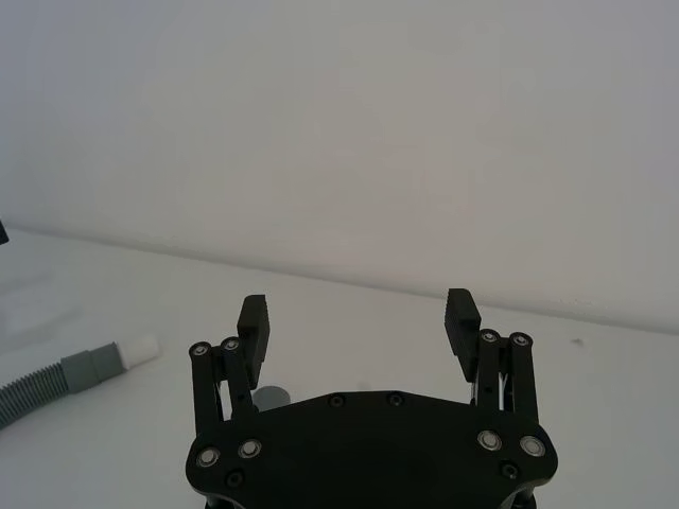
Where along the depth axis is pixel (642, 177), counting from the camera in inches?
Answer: Roughly 13.2 inches.
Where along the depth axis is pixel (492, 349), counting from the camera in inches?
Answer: Roughly 5.7 inches.
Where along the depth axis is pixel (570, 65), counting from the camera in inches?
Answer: Roughly 12.3 inches.
